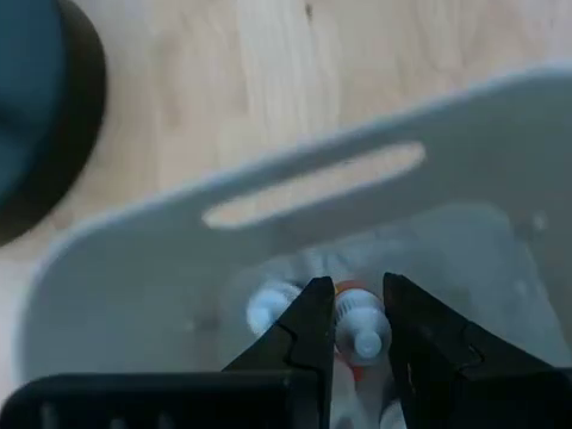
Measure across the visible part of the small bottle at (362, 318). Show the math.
Physical size ≈ 1.8 cm
Endpoints: (362, 288), (362, 365)
Size in the image = 365 - 288 = 77 px
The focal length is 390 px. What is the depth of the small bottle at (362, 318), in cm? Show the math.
Distance = focal length · physical size / size in the image = 390 · 1.8 / 77 = 9.1 cm
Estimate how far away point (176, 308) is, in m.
0.158
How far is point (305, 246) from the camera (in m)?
0.152
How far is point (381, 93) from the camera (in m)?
0.156
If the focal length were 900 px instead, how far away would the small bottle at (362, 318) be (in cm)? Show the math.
Distance = focal length · physical size / size in the image = 900 · 1.8 / 77 = 21.0 cm
